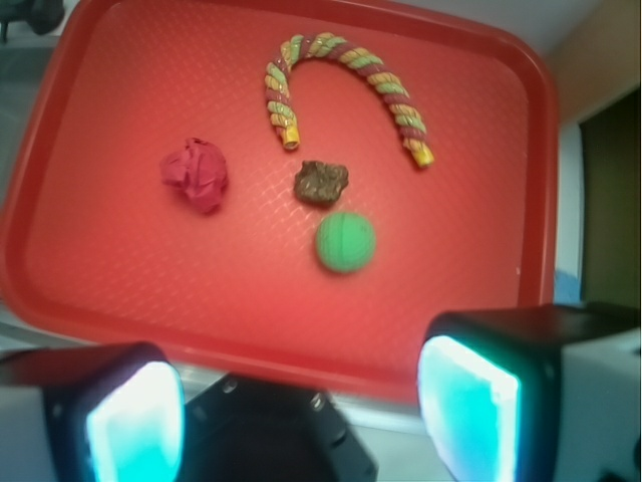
1. Where in the image can you see a ball? Write absent for anything that's not in the picture.
346,242
2. How far from pixel 533,28 is pixel 372,43?
0.135 m
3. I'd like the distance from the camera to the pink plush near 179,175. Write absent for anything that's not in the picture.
absent
4. Where along the depth axis is the rock near 321,183, counting from the camera? Write absent for anything that's not in the picture.
0.220 m
5. I need the actual distance from pixel 52,277 to pixel 405,467, not the on-screen one.
0.290 m
